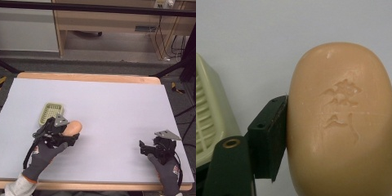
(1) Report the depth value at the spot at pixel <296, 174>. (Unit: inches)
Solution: 3.0in, roughly.
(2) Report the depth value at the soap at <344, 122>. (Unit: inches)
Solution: 2.9in, roughly.
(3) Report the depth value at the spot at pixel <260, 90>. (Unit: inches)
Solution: 8.0in, roughly.
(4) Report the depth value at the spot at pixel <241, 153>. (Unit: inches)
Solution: 2.5in, roughly.
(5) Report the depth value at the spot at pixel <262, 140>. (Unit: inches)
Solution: 2.7in, roughly.
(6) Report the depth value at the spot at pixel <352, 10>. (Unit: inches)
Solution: 9.8in, roughly.
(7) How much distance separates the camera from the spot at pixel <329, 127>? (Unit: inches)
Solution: Close to 2.9in.
